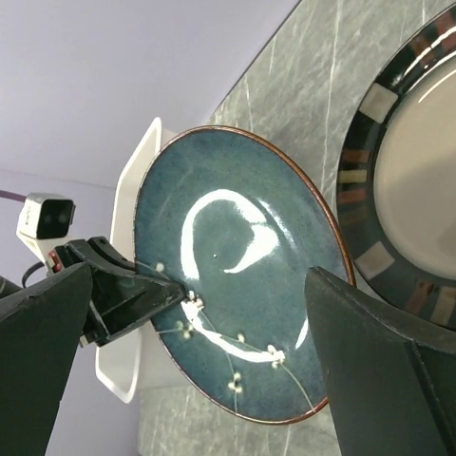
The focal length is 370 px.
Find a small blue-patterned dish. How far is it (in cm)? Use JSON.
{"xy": [232, 222], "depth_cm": 26.1}
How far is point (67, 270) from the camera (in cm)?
13.3
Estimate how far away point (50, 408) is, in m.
0.11
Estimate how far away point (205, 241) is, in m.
0.29
